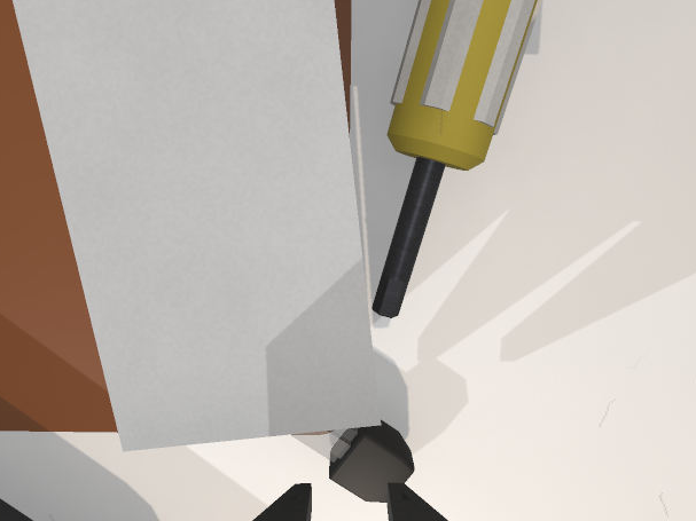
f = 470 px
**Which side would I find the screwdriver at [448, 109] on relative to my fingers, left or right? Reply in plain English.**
With the gripper as reference, the screwdriver at [448, 109] sits to the right.

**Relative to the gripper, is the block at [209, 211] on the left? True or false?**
True

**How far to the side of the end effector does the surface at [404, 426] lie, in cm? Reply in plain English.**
The sideways correction needed to align the end effector with the surface at [404, 426] is 1.7 cm to the right.

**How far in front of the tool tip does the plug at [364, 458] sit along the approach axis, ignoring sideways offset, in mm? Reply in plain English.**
The approach depth from the fingertips to the plug at [364, 458] is about 10 mm.

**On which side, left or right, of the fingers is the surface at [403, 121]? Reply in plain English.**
Horizontally, the surface at [403, 121] is offset from the gripper to the right.

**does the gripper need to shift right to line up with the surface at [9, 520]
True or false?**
False

